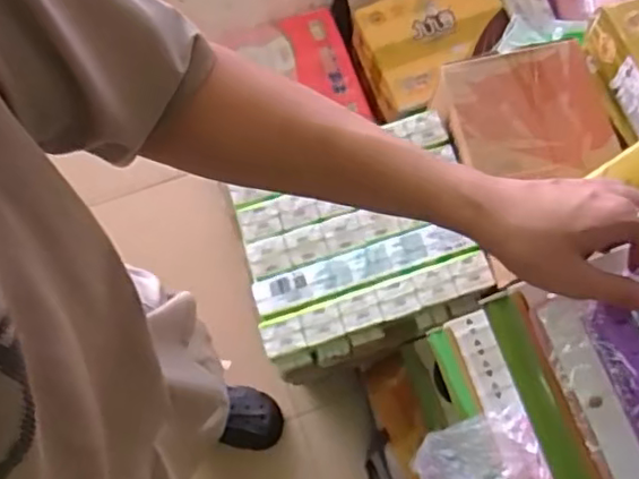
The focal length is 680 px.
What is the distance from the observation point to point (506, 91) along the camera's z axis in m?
0.960

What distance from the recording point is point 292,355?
3.120 ft

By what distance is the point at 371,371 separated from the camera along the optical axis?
1.317 metres

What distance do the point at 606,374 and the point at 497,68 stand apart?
2.034 feet

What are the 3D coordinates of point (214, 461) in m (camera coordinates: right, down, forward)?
(-0.228, 0.483, 1.544)

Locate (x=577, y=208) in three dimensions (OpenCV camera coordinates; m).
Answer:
(0.165, -0.020, 0.429)

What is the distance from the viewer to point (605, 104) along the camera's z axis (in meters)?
1.000

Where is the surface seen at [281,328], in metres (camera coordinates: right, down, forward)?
(-0.050, 0.117, 0.925)

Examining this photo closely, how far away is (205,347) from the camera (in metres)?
0.765

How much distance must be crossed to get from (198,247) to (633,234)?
134.2 centimetres

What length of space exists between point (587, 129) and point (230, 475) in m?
1.060

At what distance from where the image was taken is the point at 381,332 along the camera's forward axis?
0.994 metres

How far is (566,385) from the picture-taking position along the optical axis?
0.466m

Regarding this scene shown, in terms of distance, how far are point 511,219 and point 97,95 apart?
0.252 meters

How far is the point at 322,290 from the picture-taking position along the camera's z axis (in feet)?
3.099

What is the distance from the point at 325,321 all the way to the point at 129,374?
0.503 metres

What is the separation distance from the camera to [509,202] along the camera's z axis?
425 millimetres
